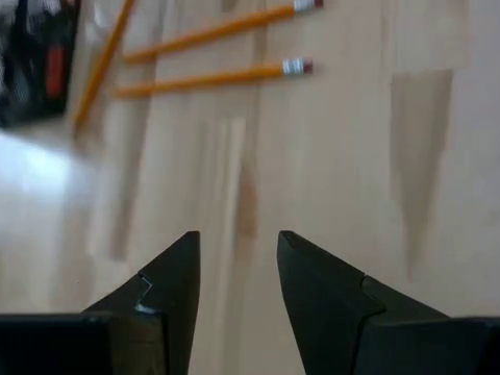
Give the along-axis distance from the fingertip plane to the yellow-orange pencil at 102,63. In cm, please. 24.7
Homework: in the wrist camera image, how far above or below the gripper axis is the yellow-orange pencil at 102,63? In cm, please. 6.0 up
Compute the lateral displacement of the yellow-orange pencil at 102,63 from the center of the fingertips. In cm, please. 11.8 left
